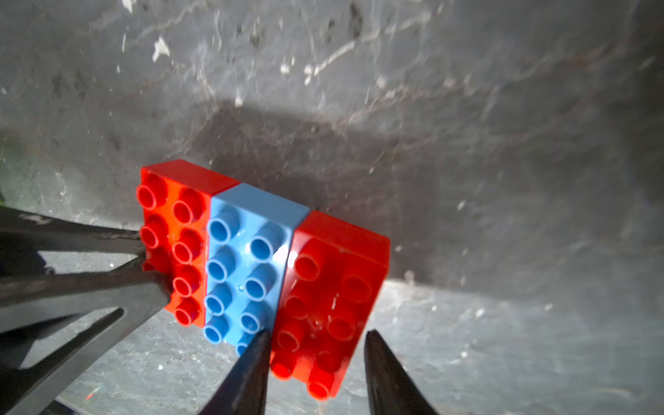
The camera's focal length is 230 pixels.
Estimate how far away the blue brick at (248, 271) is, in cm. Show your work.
True size ≈ 2.8 cm
Edges: (208, 258), (282, 282)
Apparent size = sqrt((282 - 208)^2 + (282 - 258)^2) = 78 px
Depth = focal length * true size / apparent size = 230 * 2.8 / 78 = 8.3 cm
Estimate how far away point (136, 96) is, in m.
0.123
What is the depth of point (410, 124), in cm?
9.0
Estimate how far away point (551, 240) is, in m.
0.089
